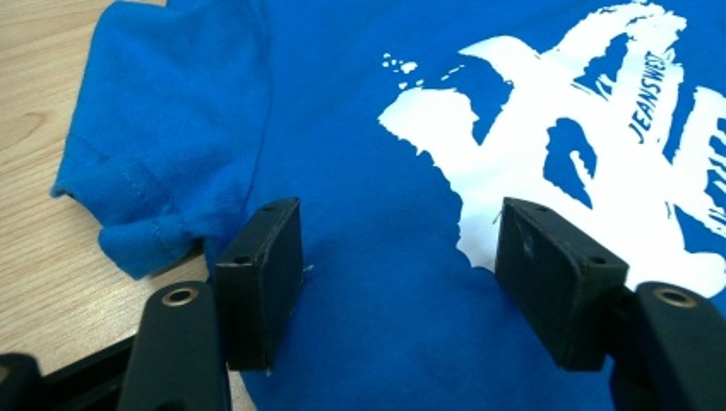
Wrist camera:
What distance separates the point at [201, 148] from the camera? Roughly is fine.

The depth of the point at [201, 148] is 11cm.

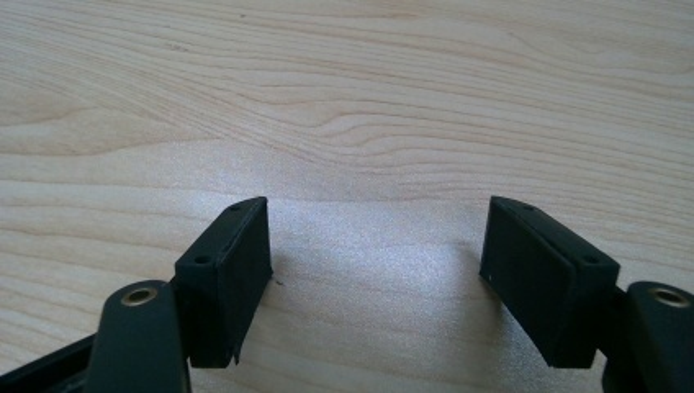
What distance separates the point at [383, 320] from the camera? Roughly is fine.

The depth of the point at [383, 320] is 10cm.

